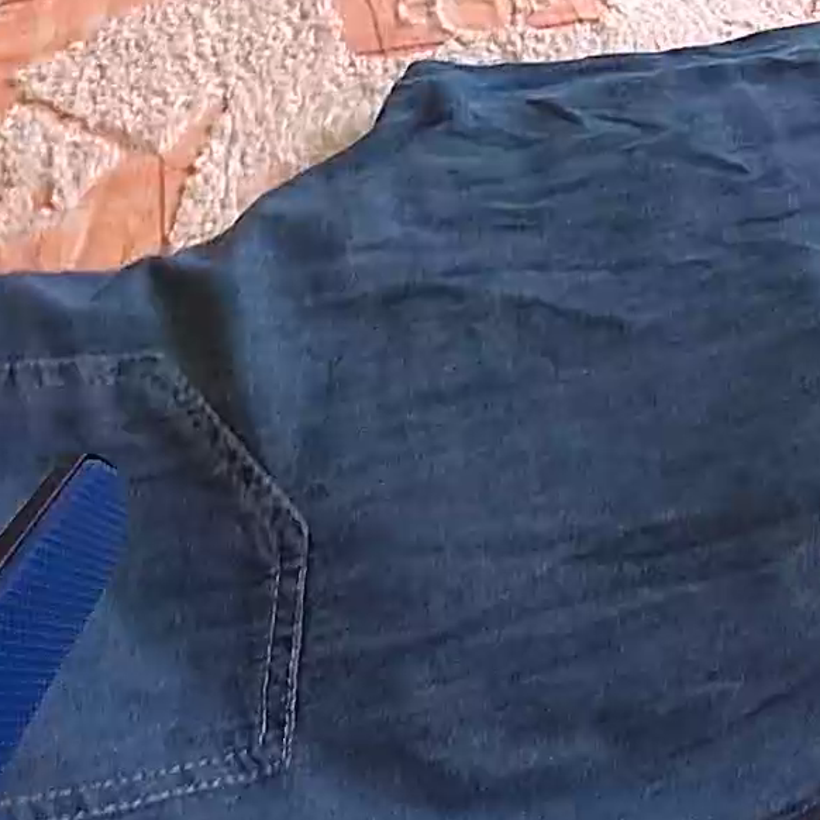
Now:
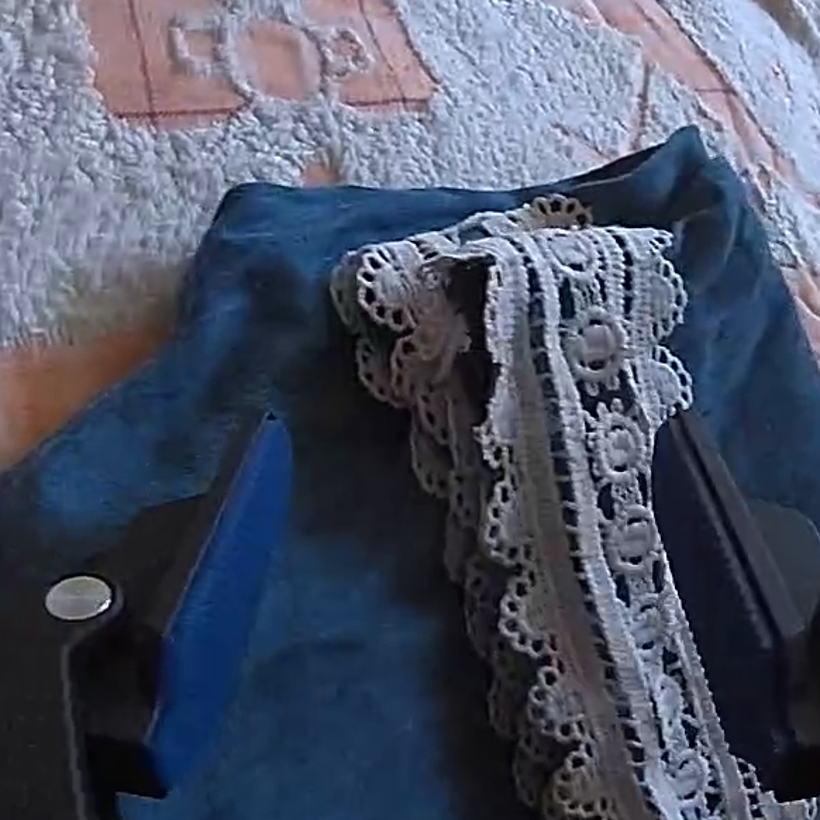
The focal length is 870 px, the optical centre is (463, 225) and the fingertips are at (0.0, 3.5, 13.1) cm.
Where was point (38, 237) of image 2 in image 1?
[300, 117]
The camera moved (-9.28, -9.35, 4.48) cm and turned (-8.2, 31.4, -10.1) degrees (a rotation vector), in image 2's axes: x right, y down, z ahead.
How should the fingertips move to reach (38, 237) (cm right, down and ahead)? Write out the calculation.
Same point in image 1: (300, 117)
Lens distortion: large, but it mostly cancels out here
Corrected for the turn = (300, 117) rotated by (8.2, -31.4, 10.1) degrees = (-291, -162)
Shift in y = -162 - 237 = -399 px
Pixels from centre = -162 - 225 = -387 px
Depth = (focal length * move down - pixels from centre * move ahead) / shift = (870 * (-9.35) - (-387) * 4.48) / (-399) = (-8134.5 - (-1733.76)) / (-399) = -6400.74 / (-399) = 16.0 cm
Right of the camera: about -8.5 cm
Down from the camera: about 0.2 cm
Offset = (right, down, depth) - fingertips = (-8.5, 0.2, 16.0) - (0.0, 3.5, 13.1) = (-8.5, -3.3, 2.9) cm
Would the fingertips close on that exact spot? no
